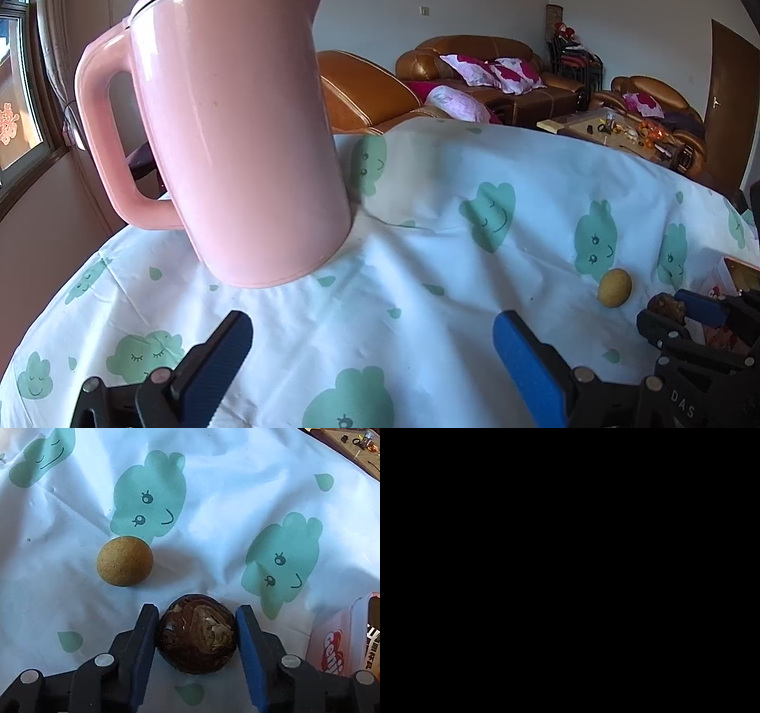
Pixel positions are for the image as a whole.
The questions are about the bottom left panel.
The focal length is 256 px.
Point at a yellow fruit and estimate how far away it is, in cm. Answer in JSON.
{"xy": [124, 561], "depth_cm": 12.3}
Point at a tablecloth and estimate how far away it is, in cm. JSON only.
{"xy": [233, 460], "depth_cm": 14.8}
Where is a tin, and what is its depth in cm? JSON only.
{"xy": [341, 638], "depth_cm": 10.5}
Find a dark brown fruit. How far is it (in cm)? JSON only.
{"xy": [197, 638], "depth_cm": 10.5}
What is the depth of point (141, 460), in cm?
15.2
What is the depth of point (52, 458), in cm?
16.1
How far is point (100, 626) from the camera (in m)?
0.118
